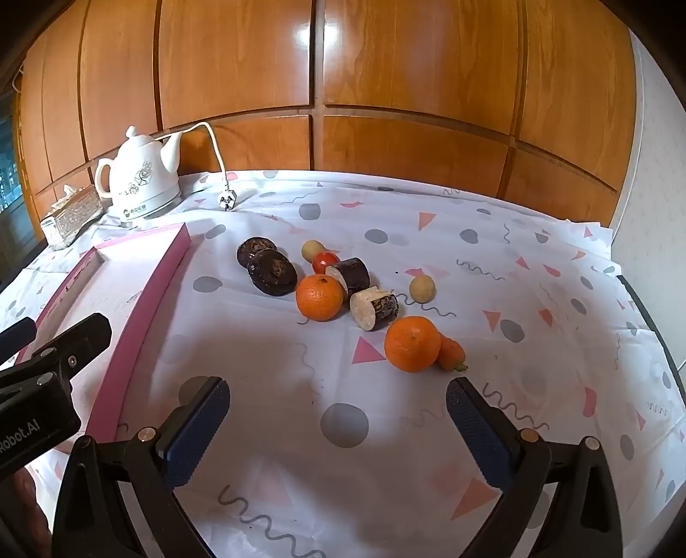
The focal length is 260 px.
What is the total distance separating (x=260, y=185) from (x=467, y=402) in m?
0.500

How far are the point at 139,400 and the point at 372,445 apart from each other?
0.170 meters

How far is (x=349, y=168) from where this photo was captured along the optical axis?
467 mm

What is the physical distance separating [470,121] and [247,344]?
51.0 cm

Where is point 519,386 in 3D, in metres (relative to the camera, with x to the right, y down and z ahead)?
(0.151, 0.071, 0.172)

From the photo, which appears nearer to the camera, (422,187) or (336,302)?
(336,302)

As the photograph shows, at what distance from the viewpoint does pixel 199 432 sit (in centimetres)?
7.5

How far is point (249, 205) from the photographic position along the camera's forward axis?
40.1 centimetres

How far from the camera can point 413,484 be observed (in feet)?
0.399

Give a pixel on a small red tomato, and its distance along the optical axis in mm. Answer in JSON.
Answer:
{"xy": [325, 261], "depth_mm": 257}

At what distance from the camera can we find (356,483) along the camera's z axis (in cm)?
12.4

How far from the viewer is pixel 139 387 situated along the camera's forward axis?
6.06 inches

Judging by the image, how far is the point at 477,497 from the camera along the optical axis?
0.360 ft

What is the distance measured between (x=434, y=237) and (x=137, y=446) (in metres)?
0.374

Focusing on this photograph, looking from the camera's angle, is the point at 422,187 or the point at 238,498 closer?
the point at 238,498

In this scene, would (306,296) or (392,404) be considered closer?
(392,404)

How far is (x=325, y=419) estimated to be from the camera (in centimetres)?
15.5

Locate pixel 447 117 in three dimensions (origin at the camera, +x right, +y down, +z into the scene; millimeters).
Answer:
(203, -333, 366)

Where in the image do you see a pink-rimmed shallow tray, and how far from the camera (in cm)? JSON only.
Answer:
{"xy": [142, 318], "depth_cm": 18.5}
